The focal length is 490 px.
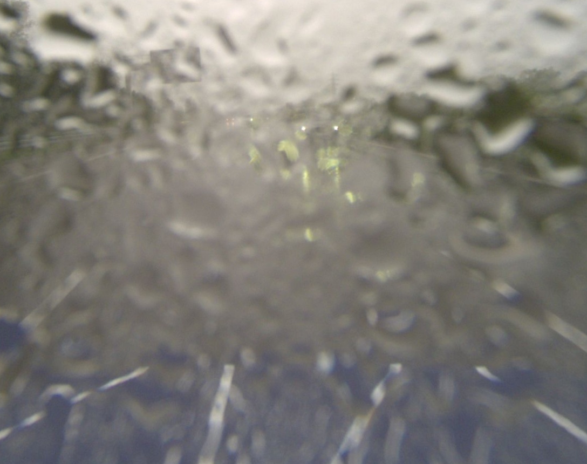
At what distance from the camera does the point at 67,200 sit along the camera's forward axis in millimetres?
9461

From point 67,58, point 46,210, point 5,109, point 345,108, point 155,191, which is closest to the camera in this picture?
point 46,210

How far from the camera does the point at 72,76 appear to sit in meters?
60.1

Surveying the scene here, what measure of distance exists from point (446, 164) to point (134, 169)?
30.4 ft

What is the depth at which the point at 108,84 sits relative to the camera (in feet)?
215

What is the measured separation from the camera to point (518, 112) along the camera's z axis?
13.4 meters

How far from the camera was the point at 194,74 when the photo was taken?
5055 cm

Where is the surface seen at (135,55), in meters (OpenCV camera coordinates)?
(-17.29, -18.79, 48.99)

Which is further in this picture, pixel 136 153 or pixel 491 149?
pixel 136 153

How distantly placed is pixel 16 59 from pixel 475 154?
35.3 metres

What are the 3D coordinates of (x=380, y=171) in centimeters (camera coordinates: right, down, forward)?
(216, -161, 1309)

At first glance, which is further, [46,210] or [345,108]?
[345,108]

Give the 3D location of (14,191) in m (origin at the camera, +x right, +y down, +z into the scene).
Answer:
(-6.43, -0.87, 10.63)

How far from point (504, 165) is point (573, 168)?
93.5 inches

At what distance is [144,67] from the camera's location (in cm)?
4871

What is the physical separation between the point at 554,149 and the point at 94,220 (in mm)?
10062

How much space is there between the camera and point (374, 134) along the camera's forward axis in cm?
2605

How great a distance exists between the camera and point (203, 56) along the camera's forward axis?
50.4 metres

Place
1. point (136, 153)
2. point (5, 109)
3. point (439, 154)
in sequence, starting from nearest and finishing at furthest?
point (439, 154)
point (136, 153)
point (5, 109)

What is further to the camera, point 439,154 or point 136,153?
point 136,153

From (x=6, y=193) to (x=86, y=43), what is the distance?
65.5 meters

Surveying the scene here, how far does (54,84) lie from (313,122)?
37221 millimetres

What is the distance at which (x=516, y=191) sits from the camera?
1391 centimetres
